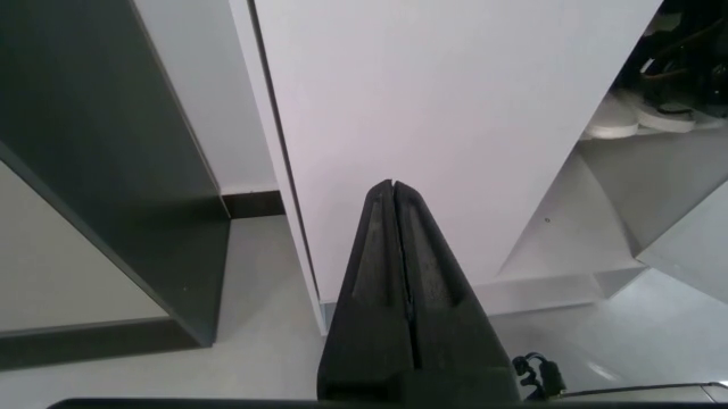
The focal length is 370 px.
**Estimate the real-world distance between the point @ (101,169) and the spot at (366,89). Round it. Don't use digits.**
eleven inches

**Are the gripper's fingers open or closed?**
Closed, or very nearly

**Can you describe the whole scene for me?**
A black two-fingered gripper points toward a large plain white panel that stands over a pale grey floor. On the left is a dark grey surface with a lighter panel beside it, and on the right is an open shelf holding shoes or slippers with white soles. A thin black cable lies on the floor near the bottom right.

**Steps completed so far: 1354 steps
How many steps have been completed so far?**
1354 steps

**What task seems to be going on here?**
The gripper seems to be facing a white cabinet without holding anything, but the exact task isn't clear.

